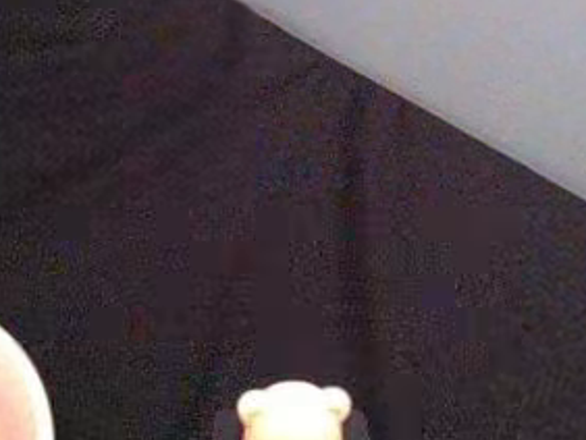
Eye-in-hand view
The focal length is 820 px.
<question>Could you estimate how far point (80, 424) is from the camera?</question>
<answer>0.323 m.</answer>
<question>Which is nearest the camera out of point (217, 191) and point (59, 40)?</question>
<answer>Point (217, 191).</answer>
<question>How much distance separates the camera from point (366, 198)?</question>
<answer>0.422 m.</answer>
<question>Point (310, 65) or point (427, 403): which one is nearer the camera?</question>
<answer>Point (427, 403).</answer>
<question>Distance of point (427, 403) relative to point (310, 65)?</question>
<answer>0.235 m.</answer>
